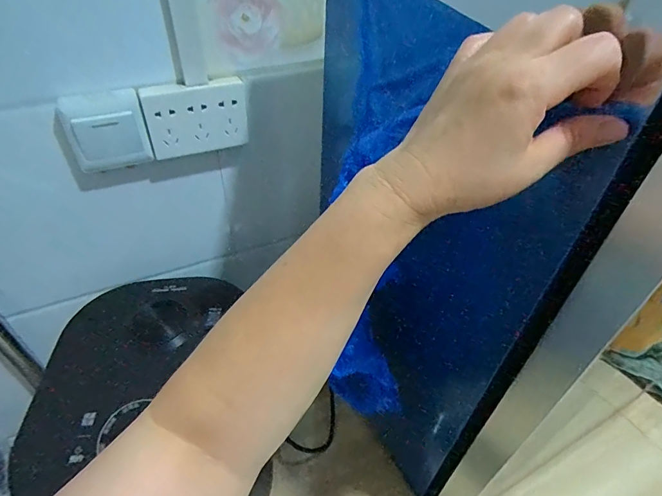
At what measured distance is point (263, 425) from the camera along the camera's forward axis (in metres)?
0.214

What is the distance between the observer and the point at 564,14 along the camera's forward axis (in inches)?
7.52

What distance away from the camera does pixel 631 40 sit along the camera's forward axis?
19.8 cm

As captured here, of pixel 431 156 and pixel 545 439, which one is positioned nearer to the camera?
pixel 431 156

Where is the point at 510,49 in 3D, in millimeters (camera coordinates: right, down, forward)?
(86, -96, 193)

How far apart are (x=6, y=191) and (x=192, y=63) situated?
386mm

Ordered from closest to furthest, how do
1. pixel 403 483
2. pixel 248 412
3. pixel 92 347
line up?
pixel 248 412, pixel 92 347, pixel 403 483

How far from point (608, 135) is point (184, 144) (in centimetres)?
44.4

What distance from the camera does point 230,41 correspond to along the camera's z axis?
1.565ft

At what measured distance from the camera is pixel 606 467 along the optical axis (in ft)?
2.038

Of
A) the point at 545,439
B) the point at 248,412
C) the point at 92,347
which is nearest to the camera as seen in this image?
the point at 248,412

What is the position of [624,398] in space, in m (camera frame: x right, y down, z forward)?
(0.494, 0.257, 0.692)

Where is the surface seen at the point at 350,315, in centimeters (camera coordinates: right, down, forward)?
(1.0, 3.9, 22.2)

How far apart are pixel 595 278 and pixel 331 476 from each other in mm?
467

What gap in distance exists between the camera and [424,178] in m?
0.196

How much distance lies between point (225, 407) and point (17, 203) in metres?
0.644

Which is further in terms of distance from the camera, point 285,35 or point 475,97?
point 285,35

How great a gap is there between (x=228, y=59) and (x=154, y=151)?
0.155m

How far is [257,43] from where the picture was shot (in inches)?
19.46

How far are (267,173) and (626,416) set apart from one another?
0.723m

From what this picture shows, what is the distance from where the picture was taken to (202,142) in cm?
50.0

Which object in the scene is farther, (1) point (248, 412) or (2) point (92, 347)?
(2) point (92, 347)

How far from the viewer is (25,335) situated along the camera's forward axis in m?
0.563
